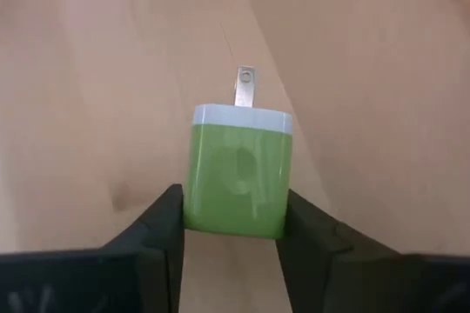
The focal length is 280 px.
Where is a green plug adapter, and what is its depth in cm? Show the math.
Position in the image: (239, 177)
Endpoints: (191, 145), (290, 156)
Size in pixels = √((290 − 191)² + (156 − 145)²) = 100 px
Real size ≈ 2.9 cm
Depth = focal length × real size ÷ size in pixels = 280 × 2.9 ÷ 100 = 8.1 cm
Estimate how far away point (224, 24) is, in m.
0.140
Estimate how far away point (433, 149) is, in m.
0.123
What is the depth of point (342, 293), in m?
0.060
